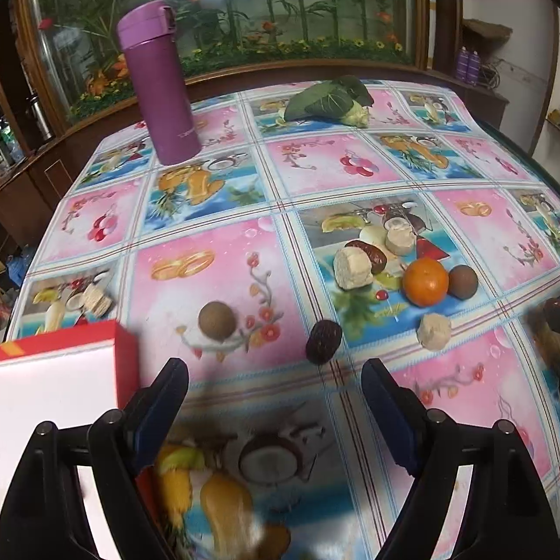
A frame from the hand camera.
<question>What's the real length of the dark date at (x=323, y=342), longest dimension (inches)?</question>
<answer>1.0</answer>
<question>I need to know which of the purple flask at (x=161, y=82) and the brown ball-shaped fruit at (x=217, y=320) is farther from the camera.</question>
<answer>purple flask</answer>
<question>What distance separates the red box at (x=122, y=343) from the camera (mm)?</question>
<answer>140</answer>
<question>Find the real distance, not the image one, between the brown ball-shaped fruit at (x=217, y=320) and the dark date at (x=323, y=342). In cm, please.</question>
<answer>6.3</answer>
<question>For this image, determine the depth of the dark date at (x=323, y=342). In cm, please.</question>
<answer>14.4</answer>
